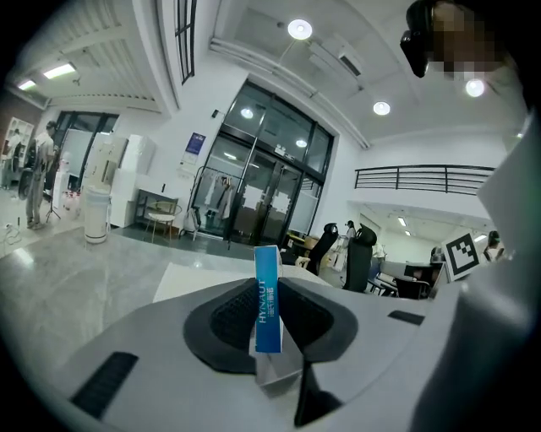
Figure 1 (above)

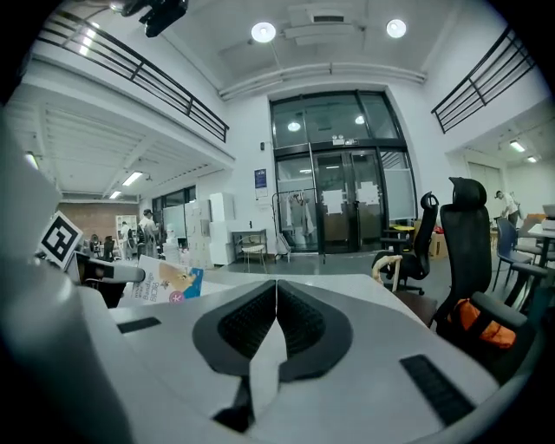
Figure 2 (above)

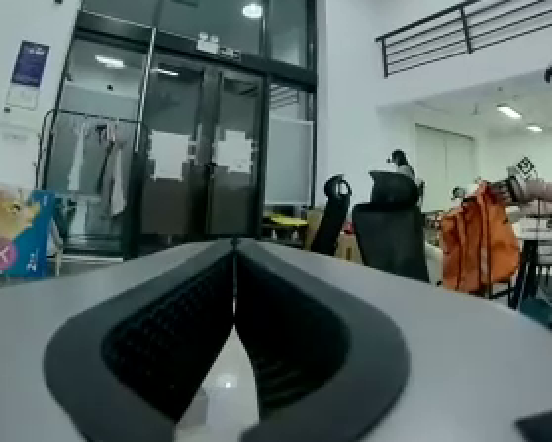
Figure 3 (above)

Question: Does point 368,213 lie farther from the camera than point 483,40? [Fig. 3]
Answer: no

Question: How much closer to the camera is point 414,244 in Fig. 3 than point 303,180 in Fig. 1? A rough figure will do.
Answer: 2.3m

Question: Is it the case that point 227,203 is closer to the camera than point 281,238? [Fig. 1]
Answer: yes

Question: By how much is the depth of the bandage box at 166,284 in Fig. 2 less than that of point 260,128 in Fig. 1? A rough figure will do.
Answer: 2.7m

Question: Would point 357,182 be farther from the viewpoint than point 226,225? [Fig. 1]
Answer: yes

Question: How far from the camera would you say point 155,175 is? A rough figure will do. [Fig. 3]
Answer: 3.1m

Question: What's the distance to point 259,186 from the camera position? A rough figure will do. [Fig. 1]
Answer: 3.1m

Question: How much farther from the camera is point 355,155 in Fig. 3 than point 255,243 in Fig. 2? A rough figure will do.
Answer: 1.6m

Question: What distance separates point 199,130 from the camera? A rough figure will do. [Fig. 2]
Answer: 1.9m

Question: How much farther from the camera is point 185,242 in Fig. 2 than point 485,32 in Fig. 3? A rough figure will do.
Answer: 0.8m

